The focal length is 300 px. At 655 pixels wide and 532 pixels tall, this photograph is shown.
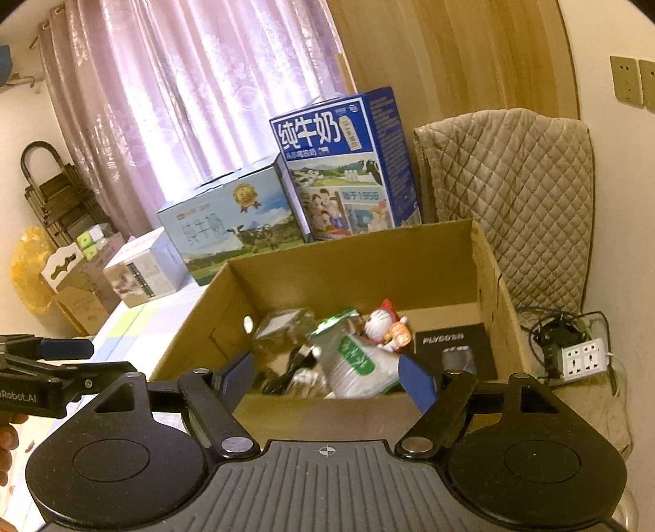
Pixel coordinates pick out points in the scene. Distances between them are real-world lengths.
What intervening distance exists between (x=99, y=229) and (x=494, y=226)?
5.771 feet

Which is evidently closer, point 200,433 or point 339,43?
point 200,433

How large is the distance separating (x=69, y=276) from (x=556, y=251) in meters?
1.861

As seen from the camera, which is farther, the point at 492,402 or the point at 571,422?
the point at 492,402

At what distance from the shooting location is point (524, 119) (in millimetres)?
445

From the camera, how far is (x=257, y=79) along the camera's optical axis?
1.187 meters

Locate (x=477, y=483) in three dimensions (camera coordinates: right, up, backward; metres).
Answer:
(0.028, -0.037, -0.042)

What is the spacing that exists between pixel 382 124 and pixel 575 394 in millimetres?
672

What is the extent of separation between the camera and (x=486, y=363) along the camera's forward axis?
0.261 m

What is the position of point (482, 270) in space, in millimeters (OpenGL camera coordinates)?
(165, 13, -297)

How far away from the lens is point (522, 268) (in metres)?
0.601

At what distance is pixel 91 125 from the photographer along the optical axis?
1290 mm

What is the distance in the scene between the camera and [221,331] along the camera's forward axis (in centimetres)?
38.4

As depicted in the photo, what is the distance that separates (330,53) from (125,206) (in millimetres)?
1519

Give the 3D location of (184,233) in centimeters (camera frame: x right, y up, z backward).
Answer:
(-29.8, 10.4, -58.7)

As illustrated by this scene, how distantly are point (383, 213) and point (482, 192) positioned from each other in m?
0.217

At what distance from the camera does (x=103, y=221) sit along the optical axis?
171.6cm

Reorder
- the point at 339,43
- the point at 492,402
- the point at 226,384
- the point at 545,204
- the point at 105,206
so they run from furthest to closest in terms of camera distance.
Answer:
the point at 105,206 > the point at 545,204 > the point at 339,43 > the point at 226,384 > the point at 492,402

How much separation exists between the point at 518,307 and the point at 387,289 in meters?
0.484

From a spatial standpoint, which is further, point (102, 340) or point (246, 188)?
point (102, 340)

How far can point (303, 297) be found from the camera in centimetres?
43.3

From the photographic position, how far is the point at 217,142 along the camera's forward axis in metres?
1.374

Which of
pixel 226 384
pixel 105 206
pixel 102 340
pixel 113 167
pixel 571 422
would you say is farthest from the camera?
pixel 105 206
